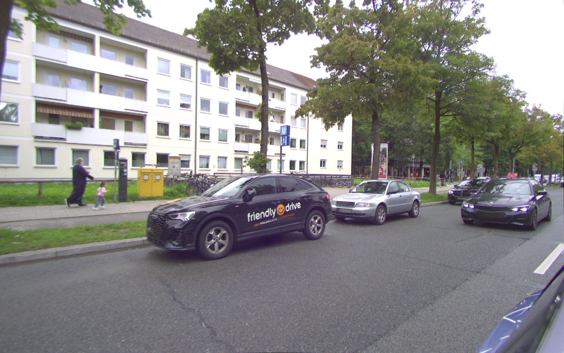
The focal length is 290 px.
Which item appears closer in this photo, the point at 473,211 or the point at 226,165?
the point at 473,211

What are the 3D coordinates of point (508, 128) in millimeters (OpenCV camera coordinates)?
(17674, -3295, 22360)

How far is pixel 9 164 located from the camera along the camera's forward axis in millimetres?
20999

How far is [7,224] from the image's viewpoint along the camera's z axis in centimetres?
722

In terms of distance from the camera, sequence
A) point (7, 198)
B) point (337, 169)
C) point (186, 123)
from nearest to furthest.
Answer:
point (7, 198)
point (186, 123)
point (337, 169)

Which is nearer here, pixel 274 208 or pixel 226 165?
pixel 274 208

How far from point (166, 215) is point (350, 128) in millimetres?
46071

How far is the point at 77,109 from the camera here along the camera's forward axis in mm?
24293

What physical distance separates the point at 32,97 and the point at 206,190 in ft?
75.3

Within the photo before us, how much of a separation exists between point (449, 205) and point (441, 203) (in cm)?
161

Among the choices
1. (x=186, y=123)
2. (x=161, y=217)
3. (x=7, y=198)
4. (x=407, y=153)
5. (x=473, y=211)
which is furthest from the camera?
(x=407, y=153)

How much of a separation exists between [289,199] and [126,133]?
24.1 meters

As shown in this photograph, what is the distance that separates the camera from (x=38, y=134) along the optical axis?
21.9 m

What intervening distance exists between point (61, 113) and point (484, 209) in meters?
27.8

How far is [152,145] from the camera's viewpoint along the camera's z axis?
89.9 feet

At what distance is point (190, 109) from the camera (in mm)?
29864

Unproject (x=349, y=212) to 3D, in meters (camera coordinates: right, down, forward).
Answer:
(2.27, 1.20, 9.24)

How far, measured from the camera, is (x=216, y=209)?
5.29m

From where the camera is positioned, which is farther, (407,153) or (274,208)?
(407,153)

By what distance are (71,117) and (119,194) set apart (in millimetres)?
17999

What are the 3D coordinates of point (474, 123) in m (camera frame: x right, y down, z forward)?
(12.88, -3.10, 19.15)

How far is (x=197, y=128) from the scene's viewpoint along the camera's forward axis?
99.9 ft

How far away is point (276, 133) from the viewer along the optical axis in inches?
1547
